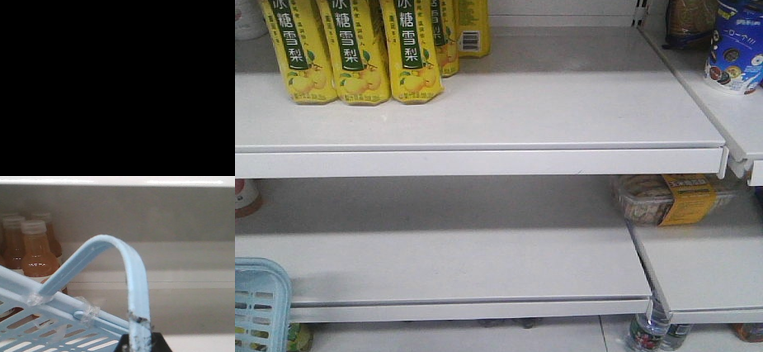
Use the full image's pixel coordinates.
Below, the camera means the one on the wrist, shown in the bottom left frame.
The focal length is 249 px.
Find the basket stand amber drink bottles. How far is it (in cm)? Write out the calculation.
Pixel: (34, 252)
Opposite edges: (40, 220), (40, 277)
Size in the image = 277 - 220 = 57 px
True size ≈ 9.1 cm
Distance = focal length · true size / size in the image = 249 · 9.1 / 57 = 39.8 cm
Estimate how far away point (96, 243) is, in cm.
12.5
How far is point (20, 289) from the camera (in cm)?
15.8
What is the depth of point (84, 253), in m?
0.132
